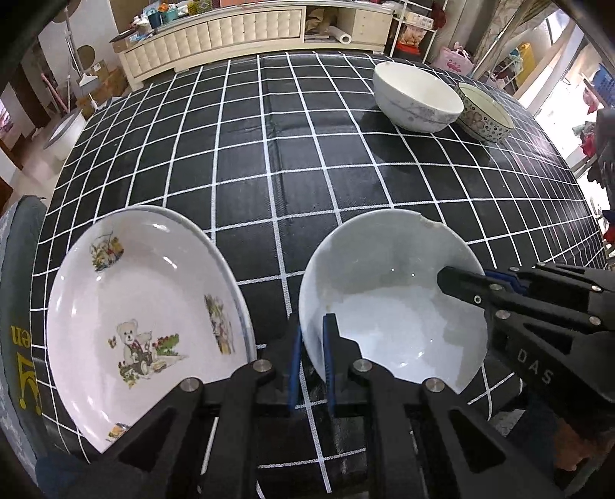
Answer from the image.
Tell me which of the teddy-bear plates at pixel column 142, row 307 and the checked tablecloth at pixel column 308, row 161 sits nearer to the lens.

The teddy-bear plates

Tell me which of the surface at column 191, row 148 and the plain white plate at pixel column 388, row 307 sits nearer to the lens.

The plain white plate at pixel column 388, row 307

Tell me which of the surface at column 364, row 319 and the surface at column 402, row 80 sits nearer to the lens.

The surface at column 364, row 319

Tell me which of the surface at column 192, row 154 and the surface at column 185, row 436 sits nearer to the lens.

The surface at column 185, row 436

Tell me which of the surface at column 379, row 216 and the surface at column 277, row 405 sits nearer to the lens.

The surface at column 277, row 405

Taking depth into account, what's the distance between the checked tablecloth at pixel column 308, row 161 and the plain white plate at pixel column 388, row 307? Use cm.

14.5 centimeters

